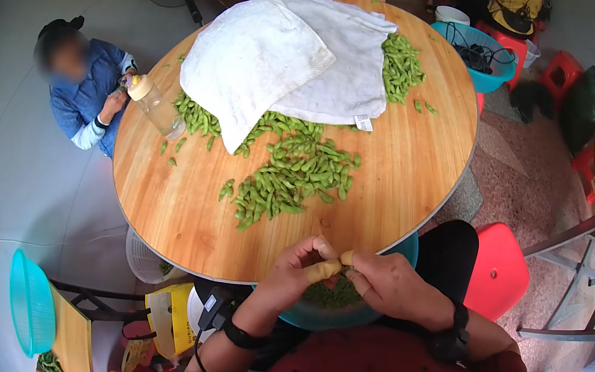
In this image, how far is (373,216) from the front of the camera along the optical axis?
398mm

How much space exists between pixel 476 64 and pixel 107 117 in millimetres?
1499

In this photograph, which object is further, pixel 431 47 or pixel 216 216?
pixel 431 47

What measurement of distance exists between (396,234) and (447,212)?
3.004 feet

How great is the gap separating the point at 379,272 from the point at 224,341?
0.232 m

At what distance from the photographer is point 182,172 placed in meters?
0.514

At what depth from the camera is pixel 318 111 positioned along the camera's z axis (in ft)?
1.459

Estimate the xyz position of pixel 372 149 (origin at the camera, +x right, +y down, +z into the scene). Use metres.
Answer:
(0.146, -0.071, 0.452)

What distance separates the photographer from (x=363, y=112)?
17.52 inches

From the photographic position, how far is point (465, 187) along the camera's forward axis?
1.084 meters

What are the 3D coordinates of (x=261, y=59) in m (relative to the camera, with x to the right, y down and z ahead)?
(-0.072, -0.239, 0.408)

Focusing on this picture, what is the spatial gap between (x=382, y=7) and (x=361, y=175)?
75.0 cm

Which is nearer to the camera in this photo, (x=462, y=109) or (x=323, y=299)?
(x=462, y=109)

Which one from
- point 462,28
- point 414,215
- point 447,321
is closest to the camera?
point 447,321

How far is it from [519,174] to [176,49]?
2.010 m

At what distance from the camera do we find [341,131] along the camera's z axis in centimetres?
48.2

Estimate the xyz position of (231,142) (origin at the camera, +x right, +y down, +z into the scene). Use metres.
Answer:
(-0.138, -0.091, 0.488)

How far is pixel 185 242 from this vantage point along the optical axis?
43.8 centimetres

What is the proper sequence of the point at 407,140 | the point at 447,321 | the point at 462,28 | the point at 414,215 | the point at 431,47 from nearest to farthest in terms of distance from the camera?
the point at 447,321 → the point at 414,215 → the point at 407,140 → the point at 431,47 → the point at 462,28

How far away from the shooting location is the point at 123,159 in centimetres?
59.0

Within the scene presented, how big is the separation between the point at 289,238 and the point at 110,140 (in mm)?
955

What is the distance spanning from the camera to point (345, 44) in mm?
425
